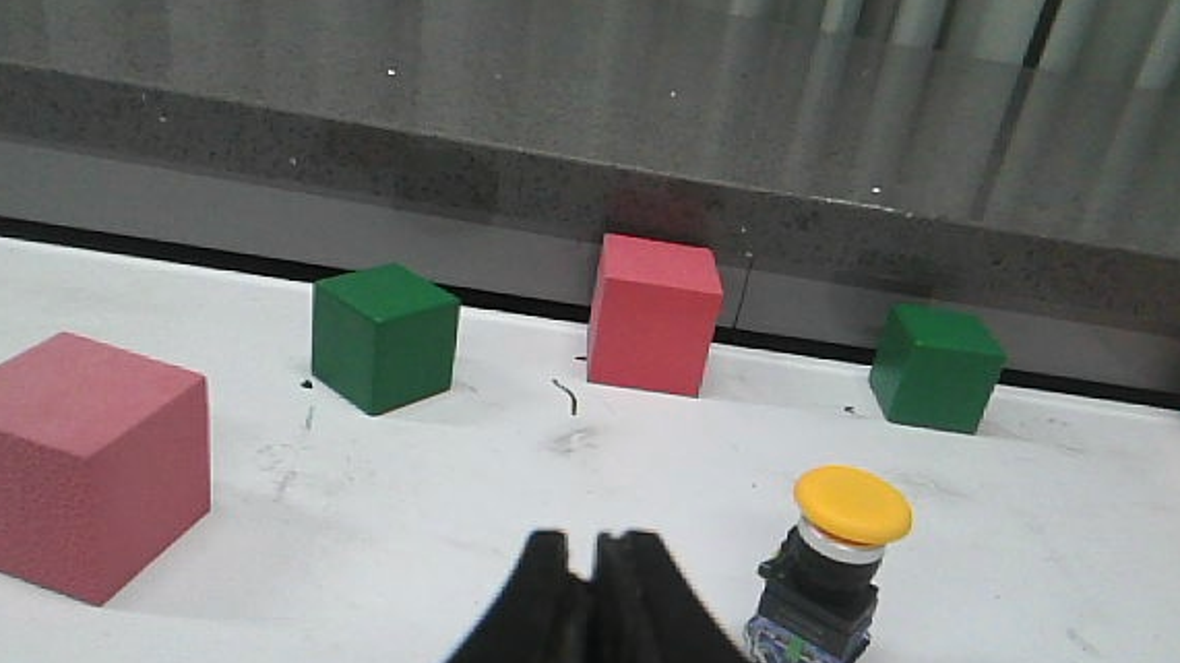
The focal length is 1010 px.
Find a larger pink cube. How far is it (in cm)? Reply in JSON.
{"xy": [77, 440], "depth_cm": 30.8}
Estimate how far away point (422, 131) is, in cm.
53.0
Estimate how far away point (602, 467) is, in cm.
45.1
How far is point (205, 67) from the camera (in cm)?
55.9
